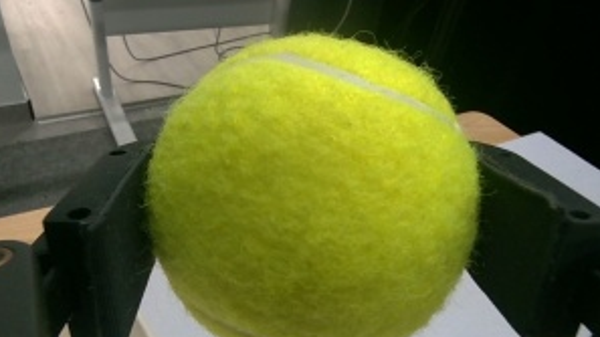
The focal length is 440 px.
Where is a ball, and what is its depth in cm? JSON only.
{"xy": [314, 194], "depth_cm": 7.6}
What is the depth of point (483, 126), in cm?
65.8
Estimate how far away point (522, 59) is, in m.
1.28
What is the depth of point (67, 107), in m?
1.72
